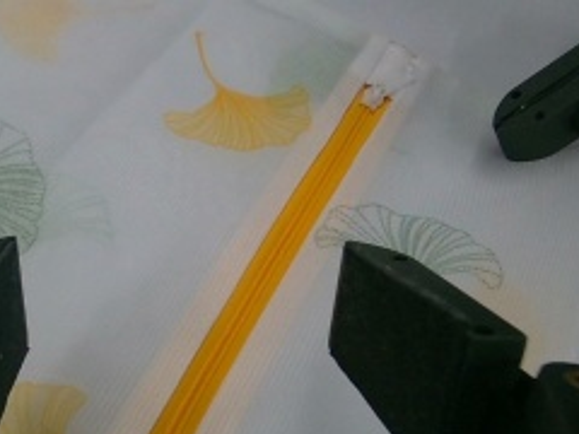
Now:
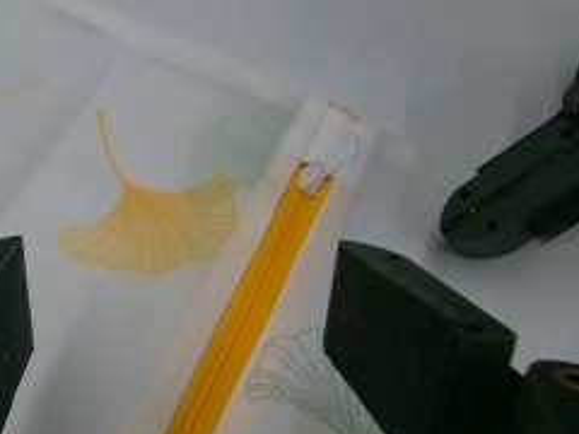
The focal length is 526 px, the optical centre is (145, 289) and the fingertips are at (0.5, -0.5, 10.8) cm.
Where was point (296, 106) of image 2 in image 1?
[363, 42]
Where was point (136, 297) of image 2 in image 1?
[226, 167]
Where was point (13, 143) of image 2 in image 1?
[127, 49]
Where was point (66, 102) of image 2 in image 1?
[170, 23]
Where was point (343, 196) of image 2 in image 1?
[400, 113]
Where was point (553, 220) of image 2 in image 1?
out of view
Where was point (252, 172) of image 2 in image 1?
[323, 88]
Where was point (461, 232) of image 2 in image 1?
[512, 126]
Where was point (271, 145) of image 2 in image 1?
[340, 69]
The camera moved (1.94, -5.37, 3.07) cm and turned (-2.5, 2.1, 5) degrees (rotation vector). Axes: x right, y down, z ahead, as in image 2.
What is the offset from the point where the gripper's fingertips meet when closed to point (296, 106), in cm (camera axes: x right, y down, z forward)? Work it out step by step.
In image 1: (363, 42)
Lens distortion: small
With the camera's turn undone = (363, 42) rotated by (2.5, -2.1, -5) degrees = (322, -1)
Shift in y = -1 - 106 = -107 px
Pixels from centre = -1 - 289 = -290 px
Depth = (focal length · move down - pixels from centre · move ahead) / shift = (526 · (-5.37) - (-290) · 3.07) / (-107) = (-2824.62 - (-890.3)) / (-107) = -1934.32 / (-107) = 18.1 cm
Right of the camera = (x - centre x) · depth / focal length = (296 - 145) · 18.1 / 526 = 5.2 cm
Down from the camera = (y - centre y) · depth / focal length = (106 - 289) · 18.1 / 526 = -6.3 cm
Offset = (right, down, depth) - fingertips = (5.2, -6.3, 18.1) - (0.5, -0.5, 10.8) = (4.7, -5.8, 7.3) cm
Would closing now pinch that exact spot? no
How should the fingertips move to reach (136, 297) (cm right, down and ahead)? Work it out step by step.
In image 1: (226, 167)
Lens distortion: small
With the camera's turn undone = (226, 167) rotated by (2.5, -2.1, -5) degrees = (195, 137)
Shift in y = 137 - 297 = -160 px
Pixels from centre = 137 - 289 = -152 px
Depth = (focal length · move down - pixels from centre · move ahead) / shift = (526 · (-5.37) - (-152) · 3.07) / (-160) = (-2824.62 - (-466.64)) / (-160) = -2357.98 / (-160) = 14.7 cm
Right of the camera = (x - centre x) · depth / focal length = (136 - 145) · 14.7 / 526 = -0.3 cm
Down from the camera = (y - centre y) · depth / focal length = (297 - 289) · 14.7 / 526 = 0.2 cm
Offset = (right, down, depth) - fingertips = (-0.3, 0.2, 14.7) - (0.5, -0.5, 10.8) = (-0.8, 0.7, 3.9) cm
Would closing now pinch that exact spot? no
